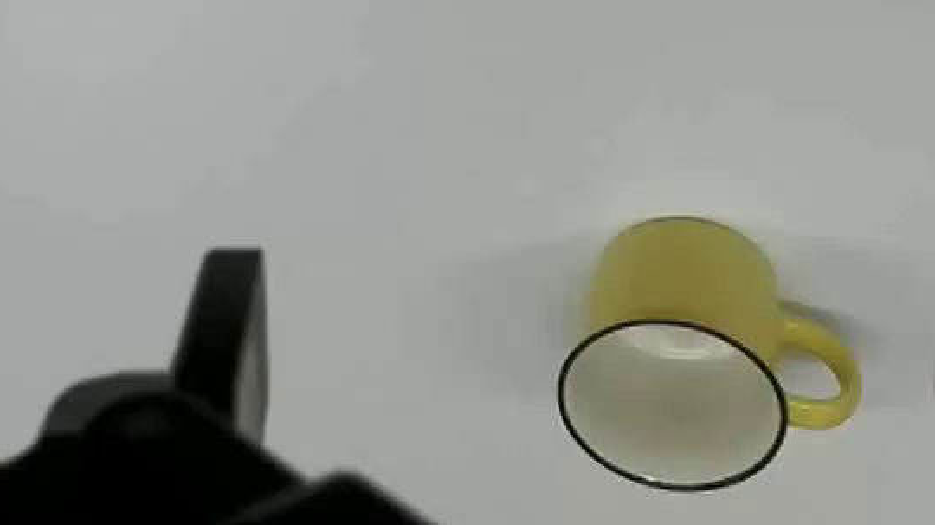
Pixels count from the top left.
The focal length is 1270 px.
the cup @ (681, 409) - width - 11.1 centimetres.
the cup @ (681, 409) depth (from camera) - 60.6 centimetres.
